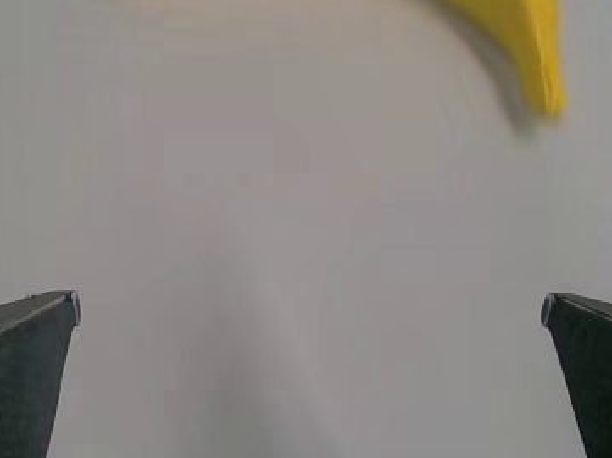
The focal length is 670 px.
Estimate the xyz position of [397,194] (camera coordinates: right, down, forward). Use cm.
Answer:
(2.7, -1.0, 20.1)

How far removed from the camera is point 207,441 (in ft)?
0.491

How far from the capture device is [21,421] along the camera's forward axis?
0.251ft

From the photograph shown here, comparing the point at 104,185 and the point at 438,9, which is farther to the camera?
the point at 438,9

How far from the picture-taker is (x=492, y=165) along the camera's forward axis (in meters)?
0.216

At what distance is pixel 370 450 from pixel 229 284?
0.177 ft

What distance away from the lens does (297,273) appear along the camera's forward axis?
0.179m

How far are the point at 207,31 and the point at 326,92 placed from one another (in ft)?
0.140

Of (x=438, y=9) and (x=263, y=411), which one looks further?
(x=438, y=9)

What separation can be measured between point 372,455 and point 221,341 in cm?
4.5

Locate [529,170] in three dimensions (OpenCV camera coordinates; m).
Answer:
(0.071, -0.018, 0.218)

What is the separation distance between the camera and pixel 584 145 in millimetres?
230

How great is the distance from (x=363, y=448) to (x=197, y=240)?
2.67 inches

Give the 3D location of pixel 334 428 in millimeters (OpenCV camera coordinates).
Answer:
(7, 48, 159)

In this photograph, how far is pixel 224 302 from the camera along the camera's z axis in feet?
0.557

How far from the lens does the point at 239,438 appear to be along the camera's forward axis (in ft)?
0.499

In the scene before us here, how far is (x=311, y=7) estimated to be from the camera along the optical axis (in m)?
0.231

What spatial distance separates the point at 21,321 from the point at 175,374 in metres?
0.081

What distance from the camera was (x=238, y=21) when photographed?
22.0 centimetres

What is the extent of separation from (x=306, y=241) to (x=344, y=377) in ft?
0.130

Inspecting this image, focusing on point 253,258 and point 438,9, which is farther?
point 438,9
